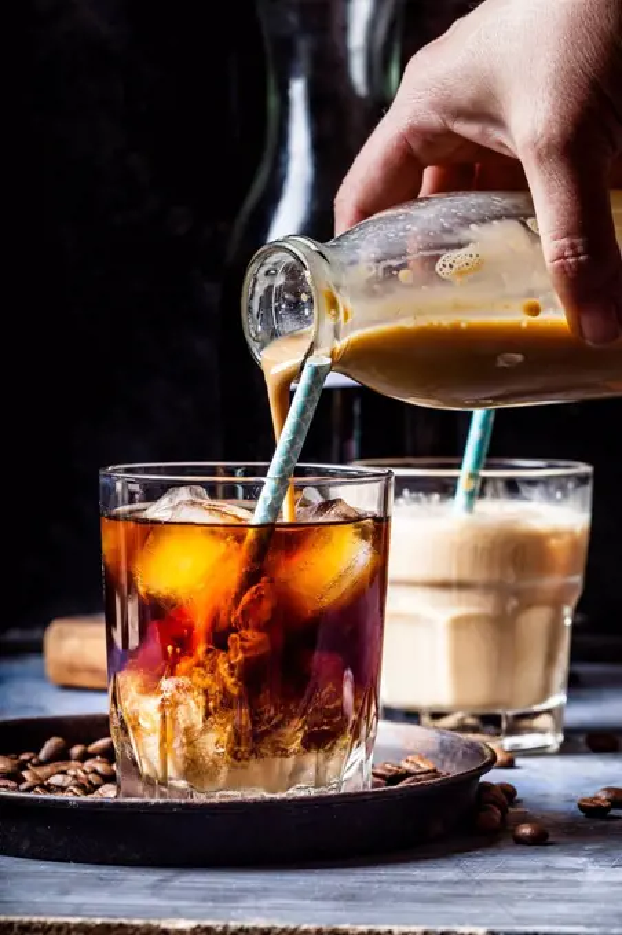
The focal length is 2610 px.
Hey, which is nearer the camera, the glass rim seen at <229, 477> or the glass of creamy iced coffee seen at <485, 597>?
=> The glass rim is closer.
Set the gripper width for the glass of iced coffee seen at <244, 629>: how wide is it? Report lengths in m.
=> It's about 0.078 m across.
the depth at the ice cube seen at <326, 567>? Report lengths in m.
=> The ice cube seen at <326, 567> sits about 0.741 m away.
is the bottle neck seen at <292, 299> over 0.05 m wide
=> no
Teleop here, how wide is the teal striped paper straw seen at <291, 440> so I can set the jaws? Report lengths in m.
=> My estimate is 0.006 m.
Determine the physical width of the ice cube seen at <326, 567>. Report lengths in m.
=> Around 0.033 m, I'd say.
